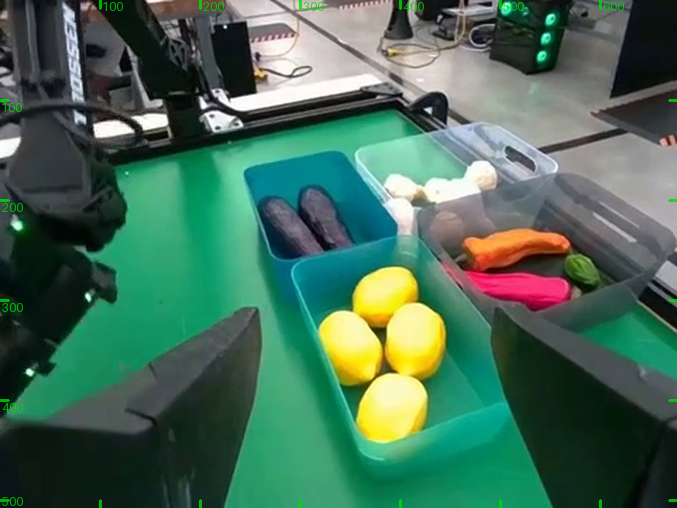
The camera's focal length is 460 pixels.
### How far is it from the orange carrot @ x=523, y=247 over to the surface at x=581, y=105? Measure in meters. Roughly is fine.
3.32 m

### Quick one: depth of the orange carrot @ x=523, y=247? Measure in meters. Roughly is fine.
0.49 m

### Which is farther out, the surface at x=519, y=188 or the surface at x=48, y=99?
The surface at x=519, y=188

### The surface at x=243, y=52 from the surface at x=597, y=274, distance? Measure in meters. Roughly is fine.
2.59 m

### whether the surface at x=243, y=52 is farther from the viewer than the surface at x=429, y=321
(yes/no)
Yes

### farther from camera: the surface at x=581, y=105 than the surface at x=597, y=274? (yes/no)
Yes

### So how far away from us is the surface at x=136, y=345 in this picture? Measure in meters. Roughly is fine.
0.45 m

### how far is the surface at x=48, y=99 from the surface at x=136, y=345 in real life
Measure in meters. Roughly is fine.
0.24 m

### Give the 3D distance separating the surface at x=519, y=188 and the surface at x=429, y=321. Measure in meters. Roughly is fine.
0.21 m

